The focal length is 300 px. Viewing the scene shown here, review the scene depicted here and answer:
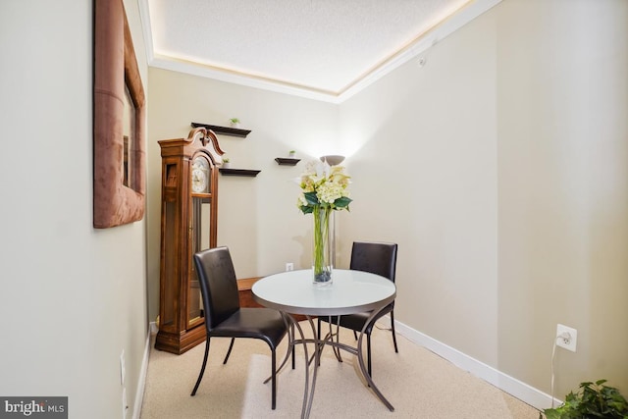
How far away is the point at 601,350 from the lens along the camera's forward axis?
1553 millimetres

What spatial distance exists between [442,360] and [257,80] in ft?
10.7

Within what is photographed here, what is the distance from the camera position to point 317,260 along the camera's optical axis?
190cm

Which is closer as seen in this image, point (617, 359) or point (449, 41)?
point (617, 359)

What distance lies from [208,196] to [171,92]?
1175 millimetres

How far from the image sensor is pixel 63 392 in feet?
2.30

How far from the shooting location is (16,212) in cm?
53

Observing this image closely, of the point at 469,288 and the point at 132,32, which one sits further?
the point at 469,288

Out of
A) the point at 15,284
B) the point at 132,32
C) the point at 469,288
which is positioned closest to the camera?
the point at 15,284

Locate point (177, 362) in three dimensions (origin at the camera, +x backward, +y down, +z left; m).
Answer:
(-2.32, 1.18, 1.05)

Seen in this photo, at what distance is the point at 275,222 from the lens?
3529mm

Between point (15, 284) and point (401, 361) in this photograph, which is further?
point (401, 361)

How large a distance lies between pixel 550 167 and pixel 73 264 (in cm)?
227

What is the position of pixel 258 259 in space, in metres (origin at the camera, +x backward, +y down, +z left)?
(-3.42, 0.57, 0.63)

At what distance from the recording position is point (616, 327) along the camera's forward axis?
1.50m

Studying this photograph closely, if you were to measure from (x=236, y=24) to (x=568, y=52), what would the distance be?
2290 millimetres

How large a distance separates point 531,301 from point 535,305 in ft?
0.09

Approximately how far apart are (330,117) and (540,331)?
3.08 m

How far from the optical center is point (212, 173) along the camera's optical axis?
2791 millimetres

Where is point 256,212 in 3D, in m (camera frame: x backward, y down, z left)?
(-3.42, 0.03, 0.65)

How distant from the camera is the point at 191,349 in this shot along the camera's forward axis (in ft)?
8.23

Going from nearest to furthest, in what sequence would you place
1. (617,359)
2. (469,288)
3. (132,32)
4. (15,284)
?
(15,284) < (617,359) < (132,32) < (469,288)

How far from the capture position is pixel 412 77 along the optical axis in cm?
277
